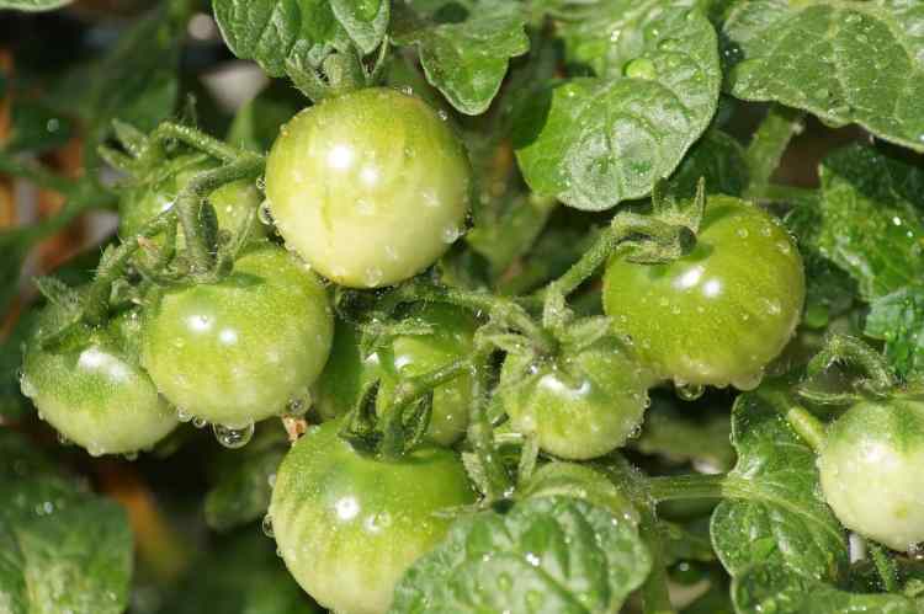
1. Along the viewing direction, how far away is the surface at <126, 337>?
About 29.2 centimetres
2. The hairy stem seen at <770, 145> vs the tomato stem seen at <195, 204>: how much deeper into the scene is the first?
About 6.0 centimetres
3. Estimate how far from the lens the green tomato seen at <367, 186> is.
About 27.0 centimetres
4. From the green tomato seen at <367, 186>, how far is the tomato stem seen at <195, 204>?
About 2.4 centimetres
5. Relative to the camera, is the surface at <69, 87> nearer than the surface at <301, 510>? True or false?
False
6. How far back from the lens is the green stem seen at <483, 305>?
About 28.0 centimetres
7. Depth to the green leaf seen at <775, 498>, please.
About 29.9 centimetres
